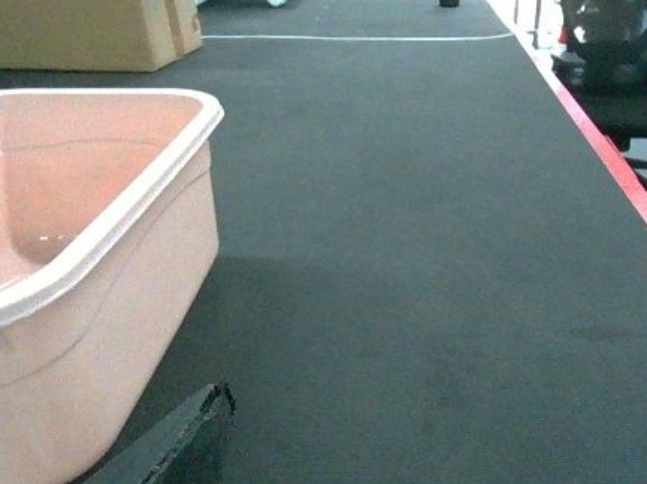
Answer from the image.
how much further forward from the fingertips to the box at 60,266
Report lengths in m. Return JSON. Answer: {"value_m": 0.151}
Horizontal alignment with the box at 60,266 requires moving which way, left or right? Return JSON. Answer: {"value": "left"}
